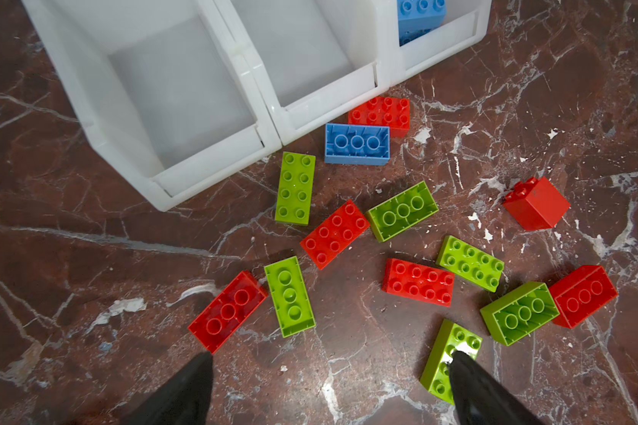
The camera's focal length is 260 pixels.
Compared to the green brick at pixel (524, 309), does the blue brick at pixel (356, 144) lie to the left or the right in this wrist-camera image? Left
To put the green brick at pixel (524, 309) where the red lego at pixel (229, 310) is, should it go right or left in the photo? Left
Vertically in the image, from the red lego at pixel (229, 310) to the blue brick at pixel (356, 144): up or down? Up
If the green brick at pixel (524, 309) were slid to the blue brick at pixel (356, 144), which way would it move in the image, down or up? Up
